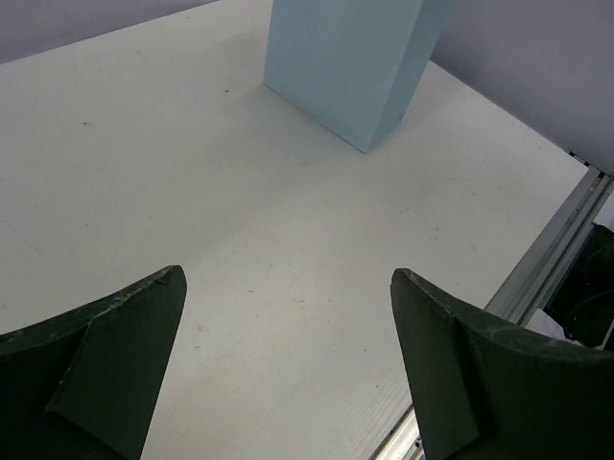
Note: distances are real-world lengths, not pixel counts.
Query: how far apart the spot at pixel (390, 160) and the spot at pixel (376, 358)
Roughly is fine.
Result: 30 cm
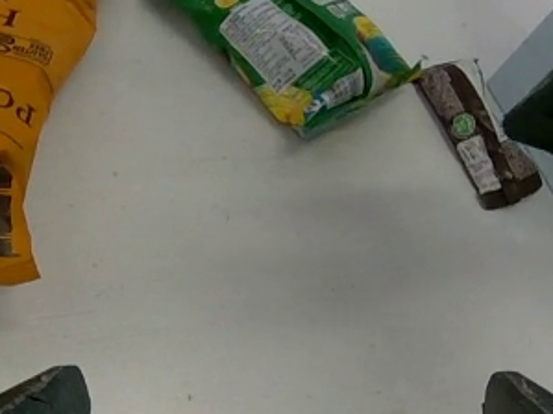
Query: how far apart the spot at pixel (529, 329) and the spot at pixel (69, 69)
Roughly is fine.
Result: 34 cm
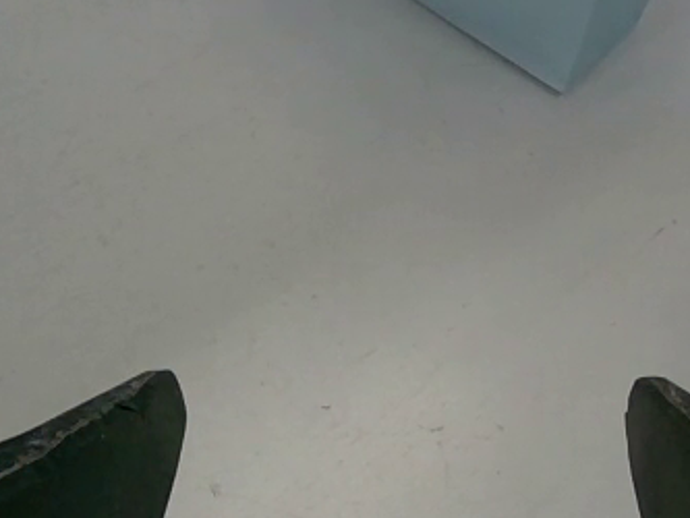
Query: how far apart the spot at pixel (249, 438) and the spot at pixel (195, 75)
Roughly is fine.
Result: 24 cm
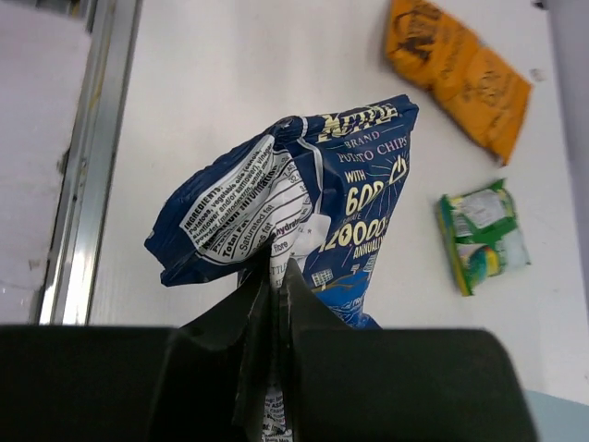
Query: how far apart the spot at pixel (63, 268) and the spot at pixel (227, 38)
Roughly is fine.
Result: 32 cm
